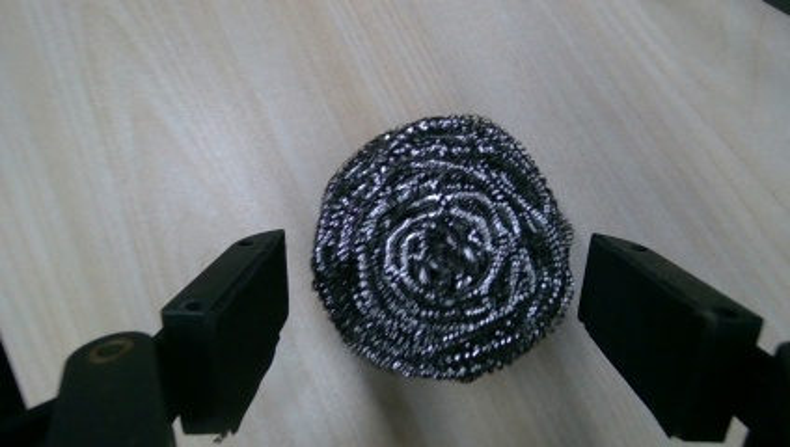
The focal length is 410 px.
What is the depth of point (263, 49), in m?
0.13
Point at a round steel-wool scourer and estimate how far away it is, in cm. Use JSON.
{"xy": [442, 284], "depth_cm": 8.4}
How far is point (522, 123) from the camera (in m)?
0.12
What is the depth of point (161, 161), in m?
0.13
